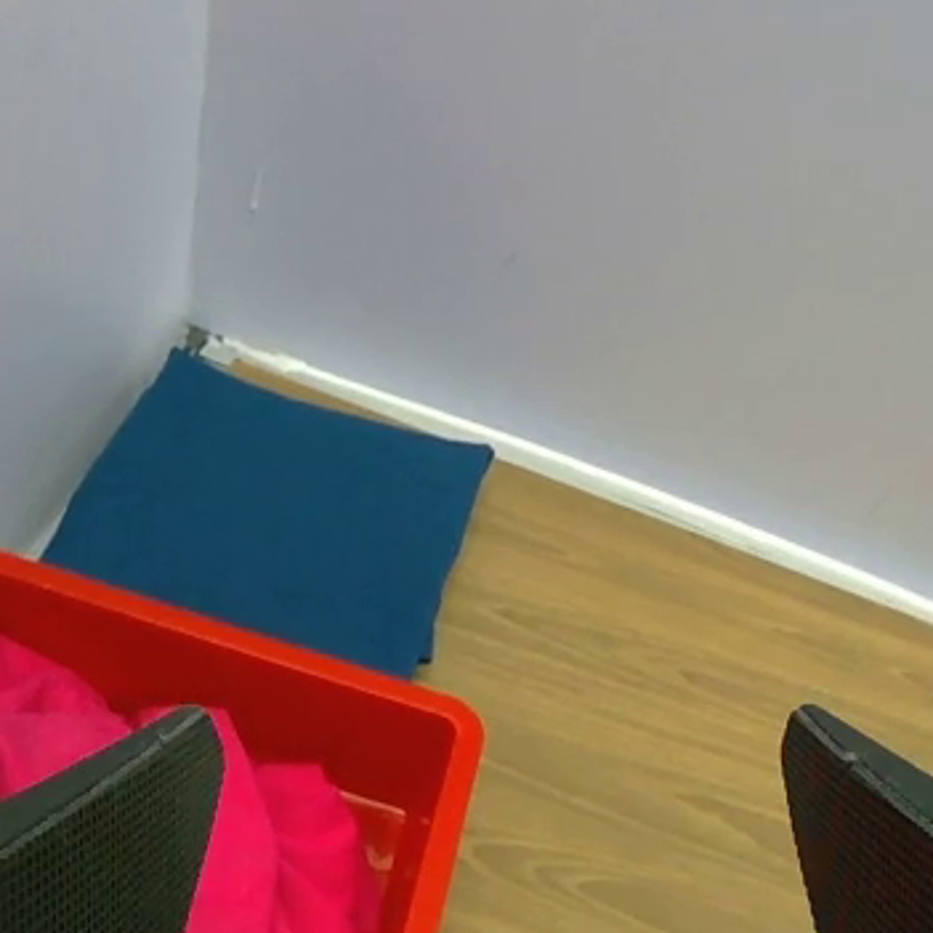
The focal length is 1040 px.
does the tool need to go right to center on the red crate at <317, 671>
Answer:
No
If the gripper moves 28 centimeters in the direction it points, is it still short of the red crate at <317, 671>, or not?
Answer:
No
